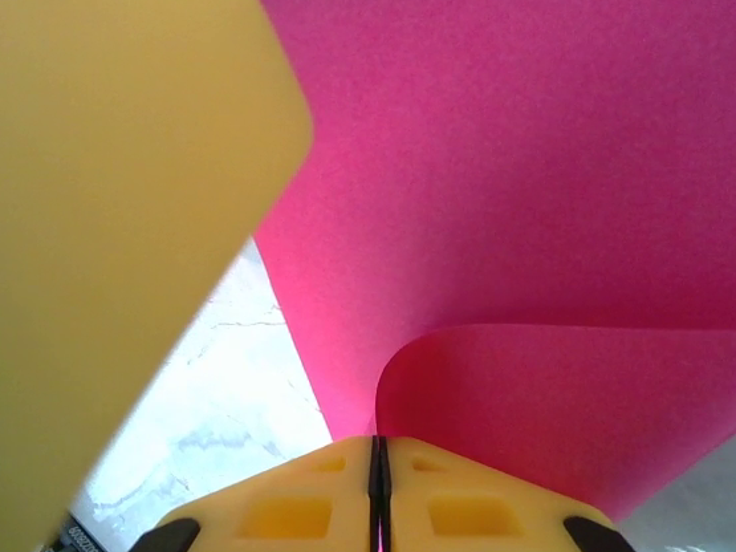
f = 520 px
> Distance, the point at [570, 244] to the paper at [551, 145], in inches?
0.5in
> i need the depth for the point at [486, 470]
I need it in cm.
7.5cm
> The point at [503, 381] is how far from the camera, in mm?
80mm
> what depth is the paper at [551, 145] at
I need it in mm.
63mm
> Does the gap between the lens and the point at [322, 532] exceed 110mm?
no
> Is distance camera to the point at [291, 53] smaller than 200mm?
yes
